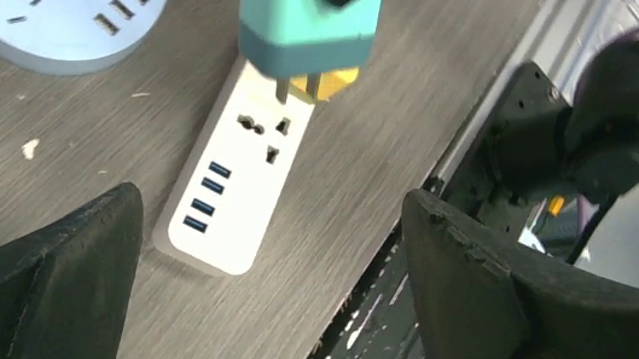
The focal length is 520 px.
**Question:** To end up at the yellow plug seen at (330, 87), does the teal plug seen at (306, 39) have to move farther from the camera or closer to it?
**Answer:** farther

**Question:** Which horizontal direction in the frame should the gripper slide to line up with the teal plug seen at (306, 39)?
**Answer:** right

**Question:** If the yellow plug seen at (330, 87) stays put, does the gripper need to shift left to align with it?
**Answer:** No.

